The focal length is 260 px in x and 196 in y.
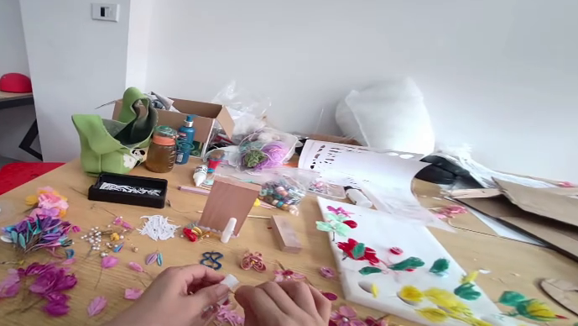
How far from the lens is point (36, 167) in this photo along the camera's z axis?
85.0 cm

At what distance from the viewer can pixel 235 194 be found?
440mm

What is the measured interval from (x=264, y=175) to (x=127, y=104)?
1.485 feet

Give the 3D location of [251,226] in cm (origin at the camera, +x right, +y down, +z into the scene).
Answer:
(-7.1, 17.0, 55.2)

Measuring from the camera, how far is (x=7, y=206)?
327 mm

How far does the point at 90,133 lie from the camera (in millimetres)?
414

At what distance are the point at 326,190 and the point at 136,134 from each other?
554mm

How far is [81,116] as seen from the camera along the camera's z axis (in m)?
0.408

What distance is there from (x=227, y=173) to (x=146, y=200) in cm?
28.5

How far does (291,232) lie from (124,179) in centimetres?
38.2

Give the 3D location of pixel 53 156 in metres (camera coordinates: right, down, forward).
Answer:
(-1.346, -0.047, 1.197)

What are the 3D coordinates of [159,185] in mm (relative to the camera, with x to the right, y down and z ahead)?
(-281, 70, 555)

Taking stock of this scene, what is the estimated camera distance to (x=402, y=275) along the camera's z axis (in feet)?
1.818

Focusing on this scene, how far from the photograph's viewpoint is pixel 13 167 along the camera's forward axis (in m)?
0.770

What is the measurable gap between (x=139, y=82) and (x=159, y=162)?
2.455ft

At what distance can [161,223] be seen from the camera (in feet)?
1.492

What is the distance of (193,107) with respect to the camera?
0.838 meters

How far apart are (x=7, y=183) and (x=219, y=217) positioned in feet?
2.946
